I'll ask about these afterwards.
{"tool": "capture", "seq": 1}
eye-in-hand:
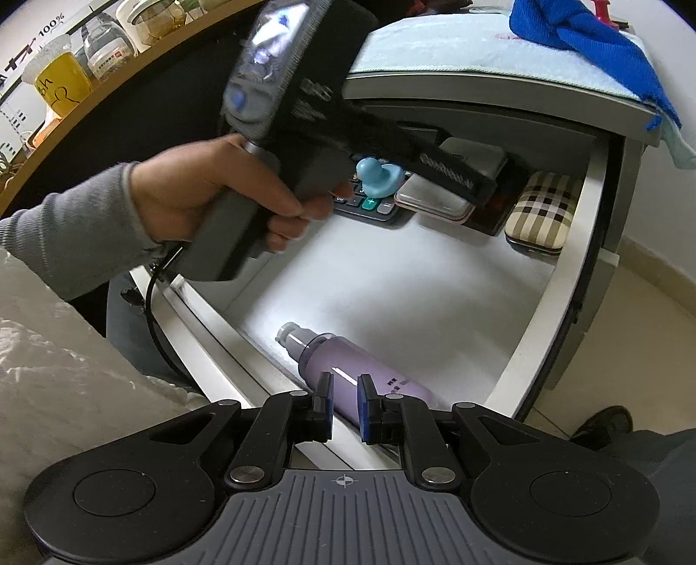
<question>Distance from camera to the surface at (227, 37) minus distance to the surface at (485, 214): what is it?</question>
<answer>17.9 inches farther.</answer>
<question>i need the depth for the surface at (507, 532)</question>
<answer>It's roughly 1.5 inches from the lens.</answer>
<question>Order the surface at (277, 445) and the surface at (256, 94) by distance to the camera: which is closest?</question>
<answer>The surface at (277, 445) is nearer the lens.</answer>
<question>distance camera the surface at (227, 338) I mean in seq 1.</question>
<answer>It's about 10.8 inches away.</answer>
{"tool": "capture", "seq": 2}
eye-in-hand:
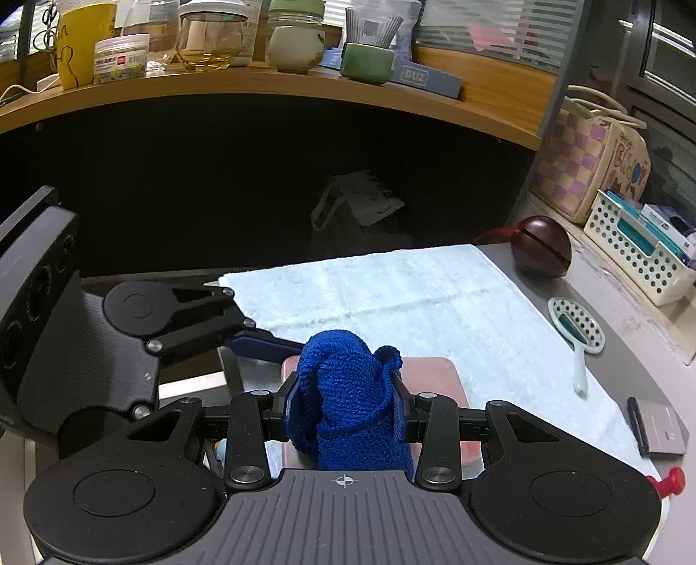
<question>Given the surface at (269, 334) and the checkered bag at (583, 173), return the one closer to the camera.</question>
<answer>Closer: the surface at (269, 334)</answer>
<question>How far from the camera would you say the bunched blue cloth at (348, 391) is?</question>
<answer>The bunched blue cloth at (348, 391) sits about 4.6 inches away.</answer>
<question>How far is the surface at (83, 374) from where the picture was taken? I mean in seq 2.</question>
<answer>Depth: 4.4 inches.</answer>
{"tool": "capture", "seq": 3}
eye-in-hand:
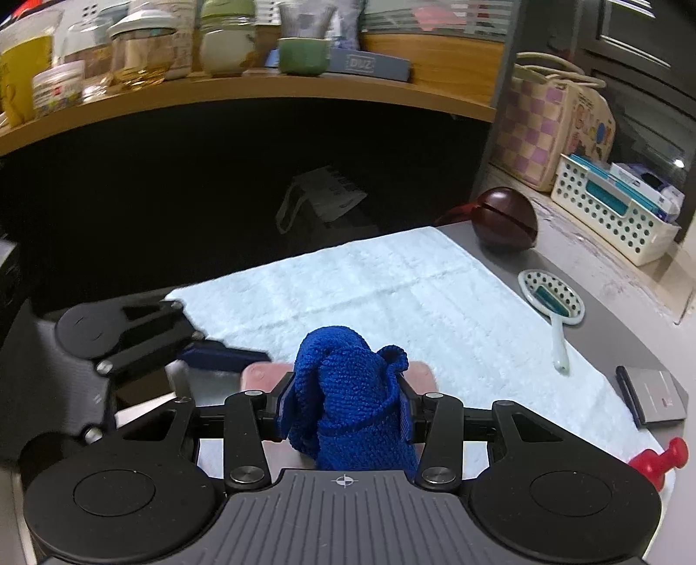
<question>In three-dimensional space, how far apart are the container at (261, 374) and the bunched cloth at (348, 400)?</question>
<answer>It comes to 3.6 inches.</answer>
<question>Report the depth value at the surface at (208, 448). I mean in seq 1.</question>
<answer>The depth is 2.5 inches.</answer>
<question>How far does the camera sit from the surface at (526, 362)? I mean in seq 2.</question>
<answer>Roughly 10.2 inches.</answer>
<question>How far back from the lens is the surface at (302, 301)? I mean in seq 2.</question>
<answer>Roughly 10.3 inches.</answer>
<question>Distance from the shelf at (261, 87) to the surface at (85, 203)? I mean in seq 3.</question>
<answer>Straight line: 30.1 inches.</answer>
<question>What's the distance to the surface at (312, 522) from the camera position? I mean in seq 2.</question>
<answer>Maybe 1.7 inches.</answer>
